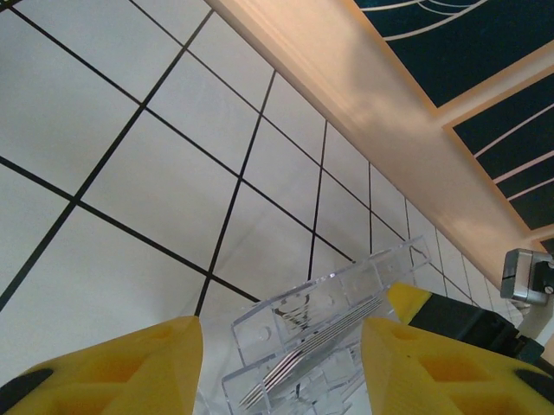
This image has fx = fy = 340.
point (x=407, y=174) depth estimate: 0.57m
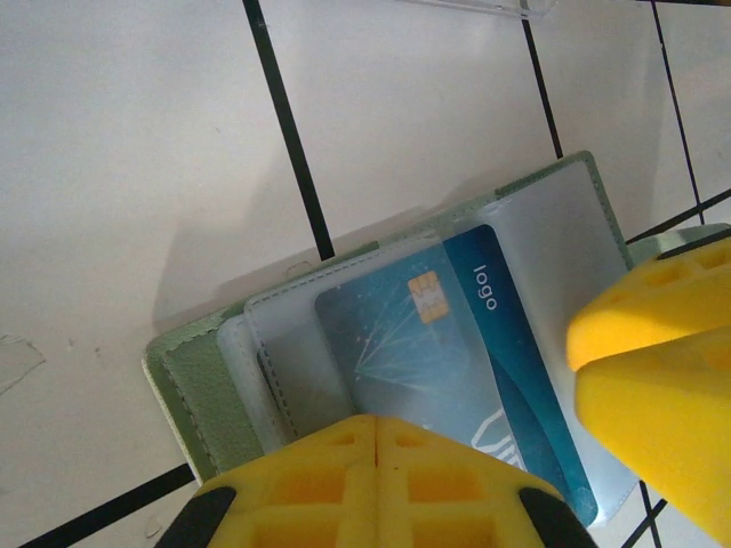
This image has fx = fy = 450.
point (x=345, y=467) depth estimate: 0.07m
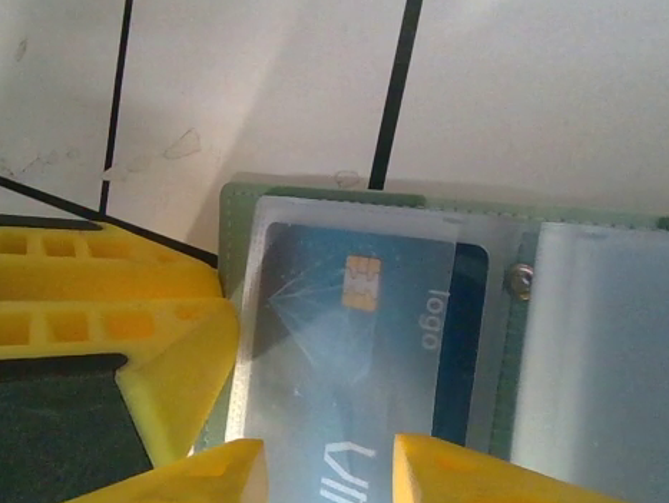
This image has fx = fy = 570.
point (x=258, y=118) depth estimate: 0.15m
